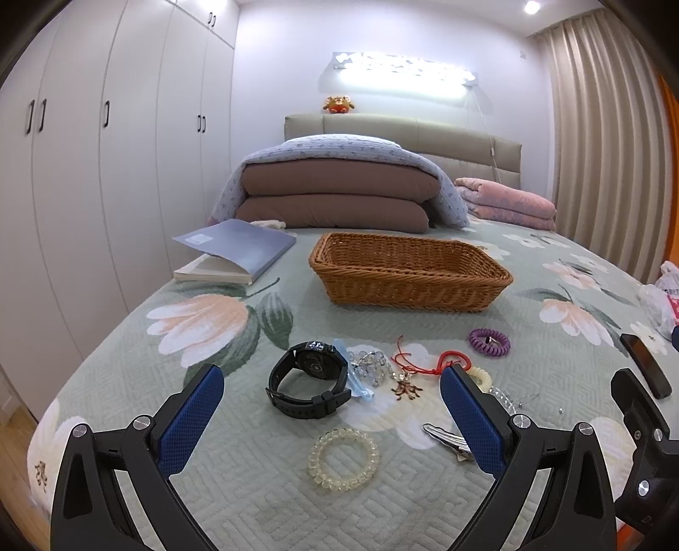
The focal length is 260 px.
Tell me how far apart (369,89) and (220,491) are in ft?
7.47

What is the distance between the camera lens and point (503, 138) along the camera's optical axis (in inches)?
61.03

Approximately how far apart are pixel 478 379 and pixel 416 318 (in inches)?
4.99

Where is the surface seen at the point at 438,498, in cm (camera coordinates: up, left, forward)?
(-14.3, -7.1, 12.7)

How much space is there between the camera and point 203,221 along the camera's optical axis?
1626 mm

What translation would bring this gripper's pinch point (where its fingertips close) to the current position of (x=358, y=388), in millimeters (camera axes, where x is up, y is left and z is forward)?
(-53, -22, 93)

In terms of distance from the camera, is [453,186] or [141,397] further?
[453,186]

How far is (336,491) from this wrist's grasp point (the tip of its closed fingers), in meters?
0.10

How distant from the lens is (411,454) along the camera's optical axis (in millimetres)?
164

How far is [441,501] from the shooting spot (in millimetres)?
124

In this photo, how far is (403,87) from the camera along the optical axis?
1560 millimetres

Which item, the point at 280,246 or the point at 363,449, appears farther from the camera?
the point at 280,246

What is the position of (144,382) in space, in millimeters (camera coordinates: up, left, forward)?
(-97, 200, 211)

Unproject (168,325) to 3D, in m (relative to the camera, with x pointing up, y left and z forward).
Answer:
(-0.049, 0.227, 0.305)

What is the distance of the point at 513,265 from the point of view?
0.55 meters

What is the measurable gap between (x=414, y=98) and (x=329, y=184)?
1.60m

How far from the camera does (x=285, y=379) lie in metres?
0.24

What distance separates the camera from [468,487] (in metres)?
0.13

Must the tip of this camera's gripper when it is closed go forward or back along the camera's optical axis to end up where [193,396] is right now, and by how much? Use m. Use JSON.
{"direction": "back", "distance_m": 0.052}

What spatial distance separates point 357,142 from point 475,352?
2.340 feet

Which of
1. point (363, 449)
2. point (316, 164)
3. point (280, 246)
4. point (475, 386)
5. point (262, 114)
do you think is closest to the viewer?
point (475, 386)

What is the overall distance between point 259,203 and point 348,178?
0.941ft

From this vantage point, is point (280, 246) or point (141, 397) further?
point (280, 246)

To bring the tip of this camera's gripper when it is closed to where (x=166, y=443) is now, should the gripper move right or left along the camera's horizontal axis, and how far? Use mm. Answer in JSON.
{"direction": "left", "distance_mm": 50}

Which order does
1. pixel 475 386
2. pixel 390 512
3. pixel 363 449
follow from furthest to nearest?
pixel 363 449 > pixel 390 512 > pixel 475 386

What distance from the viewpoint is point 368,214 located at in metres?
0.78

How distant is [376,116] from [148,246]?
1681 millimetres
